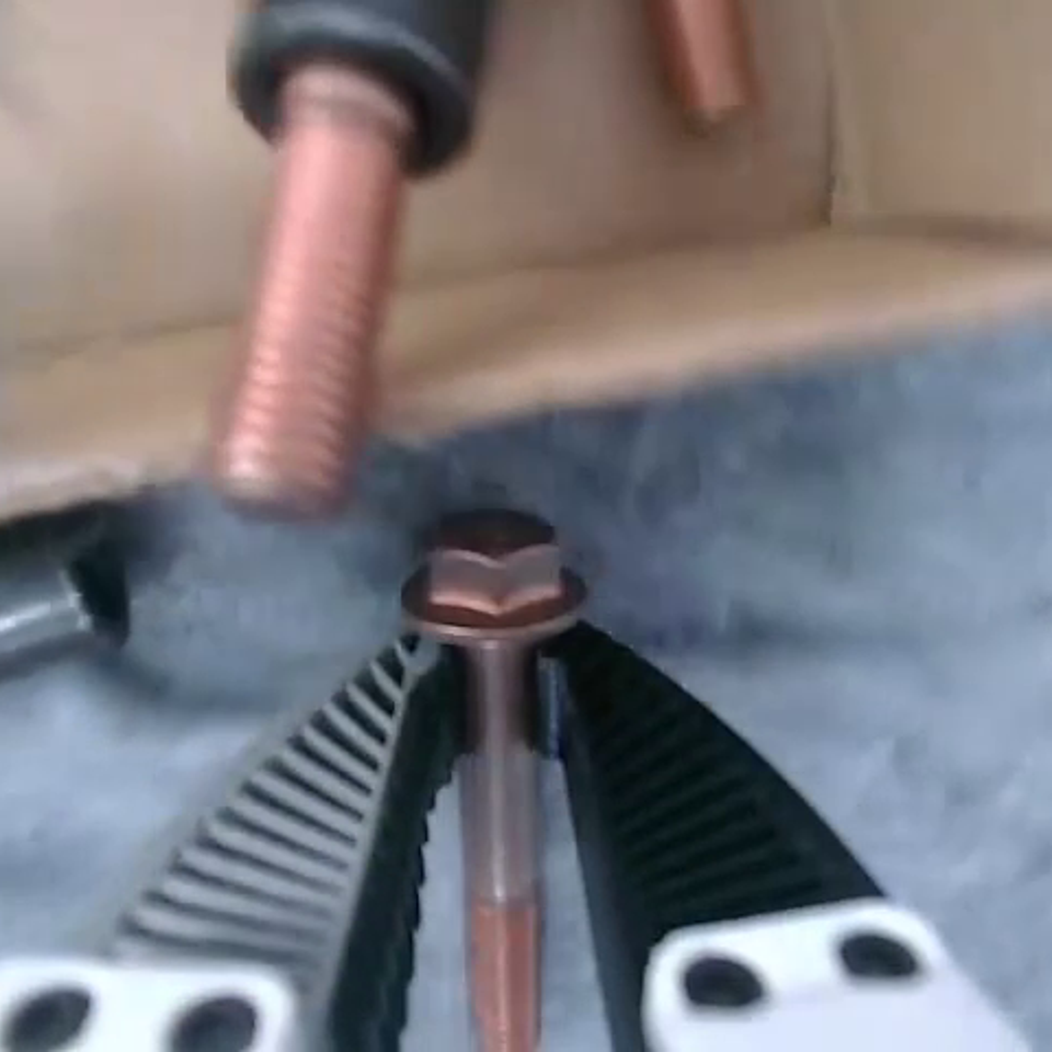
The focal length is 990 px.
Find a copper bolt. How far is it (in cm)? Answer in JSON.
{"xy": [292, 432], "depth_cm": 6.2}
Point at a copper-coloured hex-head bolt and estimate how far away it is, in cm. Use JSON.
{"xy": [704, 33], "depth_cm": 9.4}
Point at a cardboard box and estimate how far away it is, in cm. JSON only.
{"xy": [943, 158], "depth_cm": 9.1}
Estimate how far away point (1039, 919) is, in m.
0.148
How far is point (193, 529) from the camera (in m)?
0.109
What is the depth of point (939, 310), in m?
0.075
